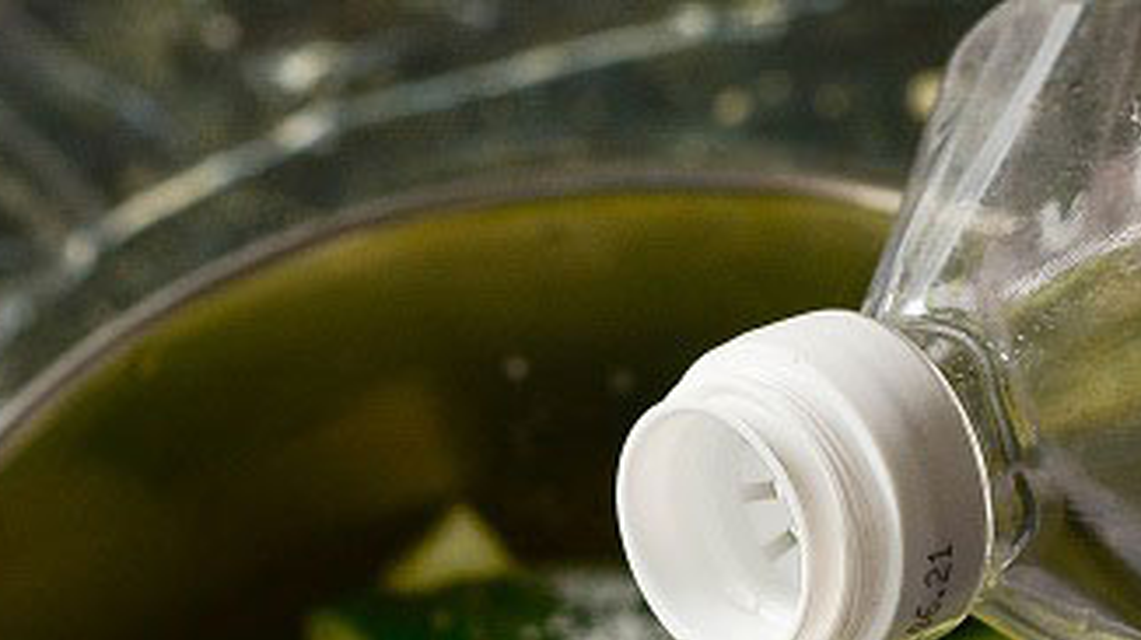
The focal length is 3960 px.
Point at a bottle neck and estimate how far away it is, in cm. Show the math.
Location: (985, 428)
Edges: (943, 316), (1023, 547)
Size in the image = sqrt((1023 - 943)^2 + (547 - 316)^2) = 244 px
Physical size: about 2.3 cm
Depth = focal length * physical size / size in the image = 3960 * 2.3 / 244 = 37.3 cm
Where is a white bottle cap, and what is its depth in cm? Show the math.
Location: (806, 498)
Edges: (635, 571), (971, 431)
Size in the image = sqrt((971 - 635)^2 + (571 - 431)^2) = 364 px
Physical size: about 3.2 cm
Depth = focal length * physical size / size in the image = 3960 * 3.2 / 364 = 34.8 cm
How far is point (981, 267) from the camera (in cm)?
38.8
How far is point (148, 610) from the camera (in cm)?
47.8
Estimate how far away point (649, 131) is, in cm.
59.5
